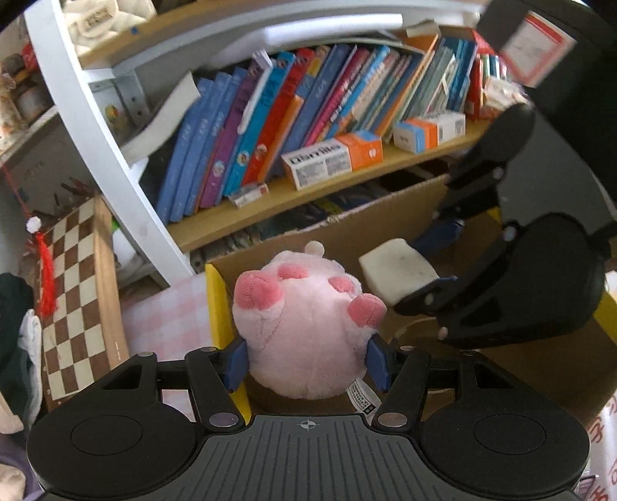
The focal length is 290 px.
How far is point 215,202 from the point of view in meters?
0.42

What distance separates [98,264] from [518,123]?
1.350 ft

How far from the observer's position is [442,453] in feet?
0.15

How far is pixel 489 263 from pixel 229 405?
0.381 ft

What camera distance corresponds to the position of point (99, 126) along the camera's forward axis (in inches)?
8.58

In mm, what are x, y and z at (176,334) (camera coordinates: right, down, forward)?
(-161, 83, 316)

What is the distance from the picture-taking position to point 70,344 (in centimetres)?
24.1

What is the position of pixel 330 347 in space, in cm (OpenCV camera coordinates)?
(1.0, 3.7, 12.8)

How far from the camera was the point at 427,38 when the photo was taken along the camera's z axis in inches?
13.72

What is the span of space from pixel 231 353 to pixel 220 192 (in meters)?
0.35

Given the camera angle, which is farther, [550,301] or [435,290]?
[435,290]

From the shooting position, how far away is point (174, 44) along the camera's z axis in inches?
11.03

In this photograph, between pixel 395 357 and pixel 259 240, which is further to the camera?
pixel 259 240

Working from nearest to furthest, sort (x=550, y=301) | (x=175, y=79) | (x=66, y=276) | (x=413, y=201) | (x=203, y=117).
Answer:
(x=550, y=301), (x=413, y=201), (x=66, y=276), (x=203, y=117), (x=175, y=79)

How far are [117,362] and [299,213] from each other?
37.7cm

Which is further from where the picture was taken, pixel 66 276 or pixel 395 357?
pixel 66 276

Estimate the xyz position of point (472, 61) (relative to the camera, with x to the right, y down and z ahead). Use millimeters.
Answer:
(321, -403, 388)

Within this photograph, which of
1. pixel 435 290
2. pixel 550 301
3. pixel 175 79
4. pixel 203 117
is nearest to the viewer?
pixel 550 301

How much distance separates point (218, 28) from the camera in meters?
0.29

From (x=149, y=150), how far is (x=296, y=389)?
1.060 ft

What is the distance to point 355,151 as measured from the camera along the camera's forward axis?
0.39 meters

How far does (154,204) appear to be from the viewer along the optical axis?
385 mm

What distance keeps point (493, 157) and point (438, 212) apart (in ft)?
0.18
